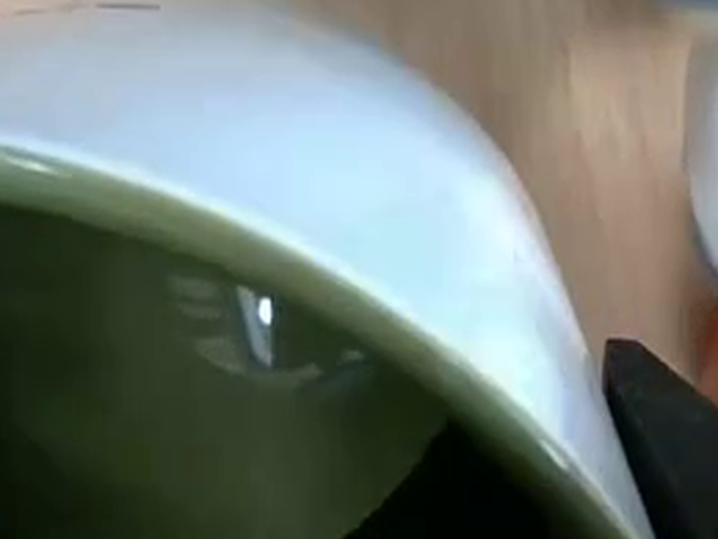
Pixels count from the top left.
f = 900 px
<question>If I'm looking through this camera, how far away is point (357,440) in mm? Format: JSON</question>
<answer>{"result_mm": 140}</answer>
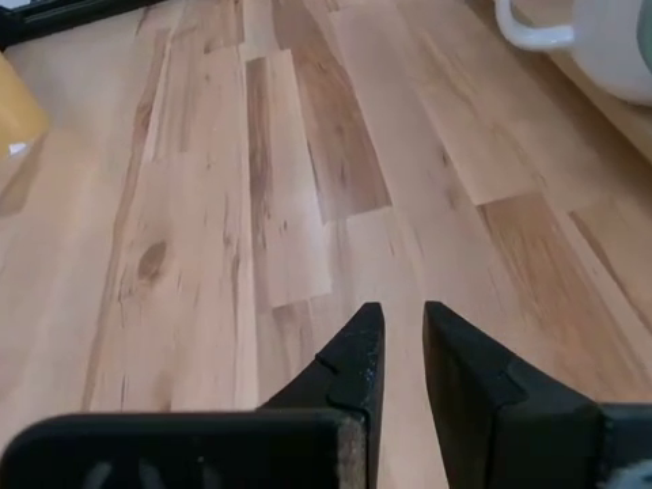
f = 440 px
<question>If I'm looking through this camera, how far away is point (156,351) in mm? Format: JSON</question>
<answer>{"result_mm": 241}</answer>
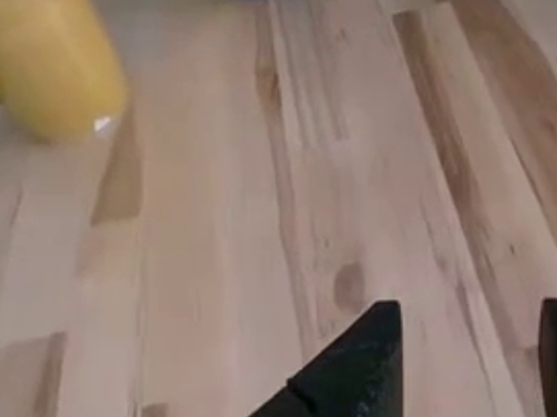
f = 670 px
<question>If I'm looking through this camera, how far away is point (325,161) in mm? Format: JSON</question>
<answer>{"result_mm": 412}</answer>
